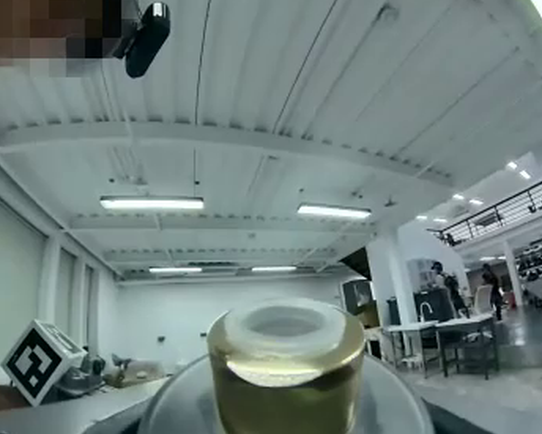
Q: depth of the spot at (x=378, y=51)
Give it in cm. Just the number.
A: 160.0
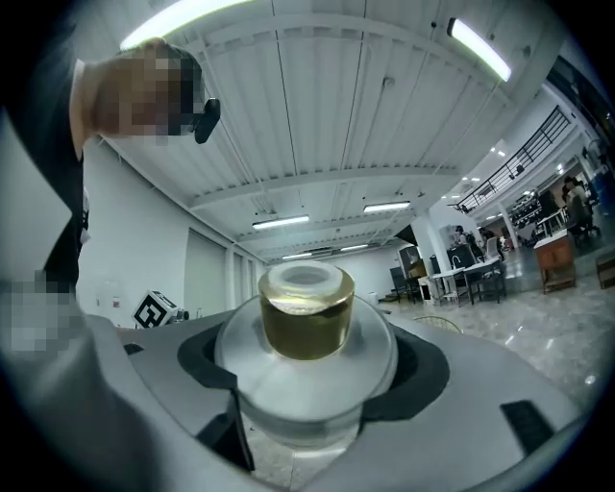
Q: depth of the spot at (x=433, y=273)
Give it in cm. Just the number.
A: 348.2
